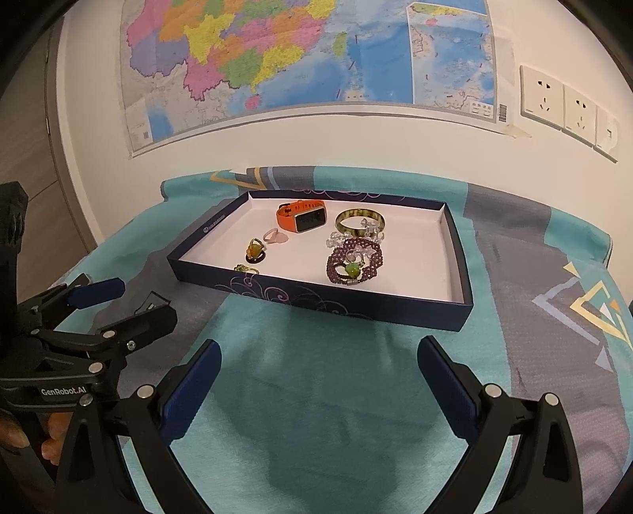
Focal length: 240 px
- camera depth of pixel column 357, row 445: 11.4 centimeters
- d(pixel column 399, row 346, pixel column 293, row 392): 8.3 centimeters
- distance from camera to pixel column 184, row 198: 49.8 centimeters
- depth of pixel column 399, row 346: 16.6 centimeters
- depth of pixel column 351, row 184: 37.2 centimeters
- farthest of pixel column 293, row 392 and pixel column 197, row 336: Pixel column 197, row 336
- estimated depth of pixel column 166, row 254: 29.5 centimeters
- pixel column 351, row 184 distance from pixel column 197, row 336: 31.4 centimeters
